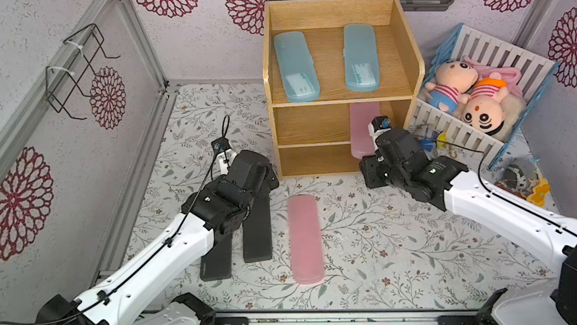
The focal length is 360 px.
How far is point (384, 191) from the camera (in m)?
0.979
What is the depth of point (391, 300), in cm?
80.4
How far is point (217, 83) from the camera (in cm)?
124.0
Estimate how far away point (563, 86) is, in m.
0.984
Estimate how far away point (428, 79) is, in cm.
112.4
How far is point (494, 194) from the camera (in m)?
0.529
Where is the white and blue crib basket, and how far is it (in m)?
(480, 90), 1.037 m
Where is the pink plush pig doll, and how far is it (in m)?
(453, 78), 1.050 m
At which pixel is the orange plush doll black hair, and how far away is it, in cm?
(483, 111), 97.3 cm
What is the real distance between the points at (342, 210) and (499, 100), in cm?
53.3
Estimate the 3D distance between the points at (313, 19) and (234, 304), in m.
0.689
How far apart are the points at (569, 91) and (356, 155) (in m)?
0.620
